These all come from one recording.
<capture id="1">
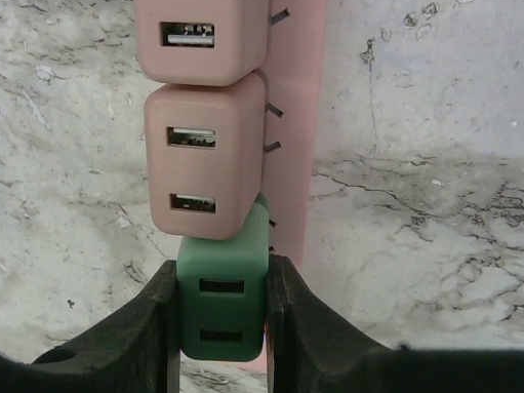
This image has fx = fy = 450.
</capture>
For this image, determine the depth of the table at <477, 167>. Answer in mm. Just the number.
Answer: 175
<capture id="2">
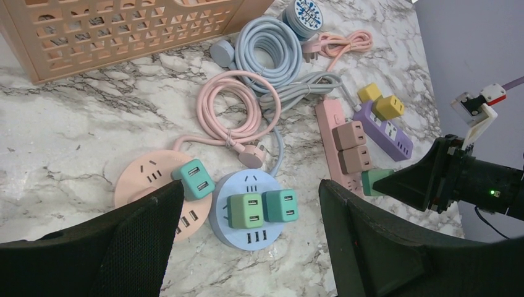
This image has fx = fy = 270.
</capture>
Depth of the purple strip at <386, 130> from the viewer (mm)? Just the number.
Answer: 549
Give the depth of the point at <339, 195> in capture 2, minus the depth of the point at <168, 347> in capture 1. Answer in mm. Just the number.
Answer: 25
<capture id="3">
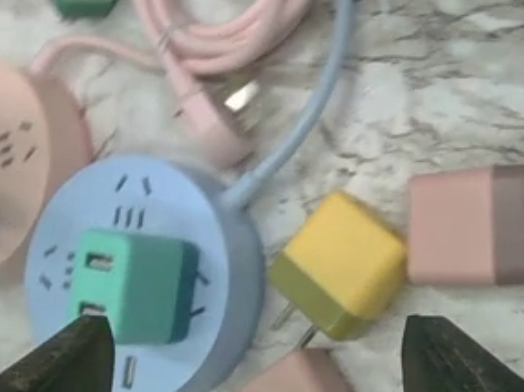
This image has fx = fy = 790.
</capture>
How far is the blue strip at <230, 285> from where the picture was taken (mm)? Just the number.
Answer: 308
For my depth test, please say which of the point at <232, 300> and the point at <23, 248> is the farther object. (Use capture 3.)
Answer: point at <23, 248>
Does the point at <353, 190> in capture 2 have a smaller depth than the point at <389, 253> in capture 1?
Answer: No
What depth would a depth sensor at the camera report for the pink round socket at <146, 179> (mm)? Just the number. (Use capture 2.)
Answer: 298
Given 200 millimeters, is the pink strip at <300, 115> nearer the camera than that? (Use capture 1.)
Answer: Yes
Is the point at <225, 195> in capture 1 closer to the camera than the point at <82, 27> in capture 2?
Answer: Yes
